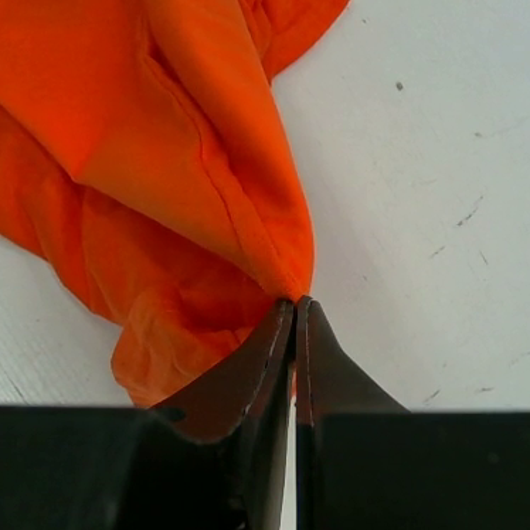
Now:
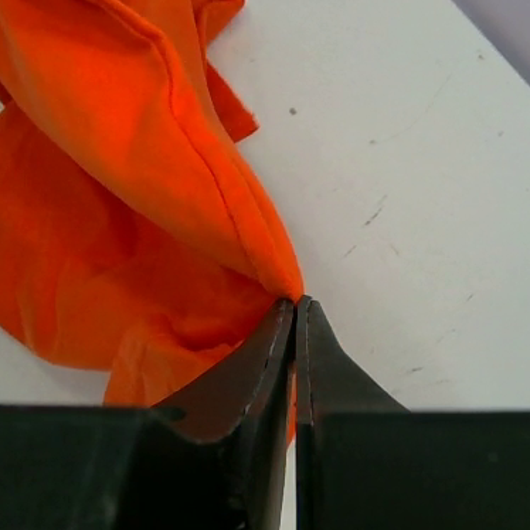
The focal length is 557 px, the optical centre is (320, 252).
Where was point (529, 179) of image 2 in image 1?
out of view
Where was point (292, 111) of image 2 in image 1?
[399, 85]
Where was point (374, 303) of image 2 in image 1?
[454, 313]
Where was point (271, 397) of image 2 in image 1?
on the gripper
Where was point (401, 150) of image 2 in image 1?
[506, 149]
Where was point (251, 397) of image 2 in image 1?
on the gripper
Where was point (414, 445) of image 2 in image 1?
on the gripper
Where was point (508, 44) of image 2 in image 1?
out of view
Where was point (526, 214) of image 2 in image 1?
out of view
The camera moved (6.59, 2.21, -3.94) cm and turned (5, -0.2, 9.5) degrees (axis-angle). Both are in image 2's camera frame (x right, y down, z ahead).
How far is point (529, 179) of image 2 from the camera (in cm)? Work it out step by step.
Same point in image 1: out of view, so can't triangulate
Depth by eye ≈ 51.5 cm
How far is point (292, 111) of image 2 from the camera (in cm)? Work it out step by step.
Same point in image 1: (399, 85)
Lens distortion: small
Corrected for the turn = (399, 85) rotated by (-5, 0.2, -9.5) degrees = (375, 126)
Parallax in x = 375 − 292 = 83 px
Pixels from centre = 375 − 320 = 55 px
Depth = (focal length × move right − pixels from centre × move ahead) ÷ parallax = (557 × 6.59 − 55 × (-3.94)) ÷ 83 = (3670.63 − (-216.7)) ÷ 83 = 3887.33 ÷ 83 = 46.8 cm
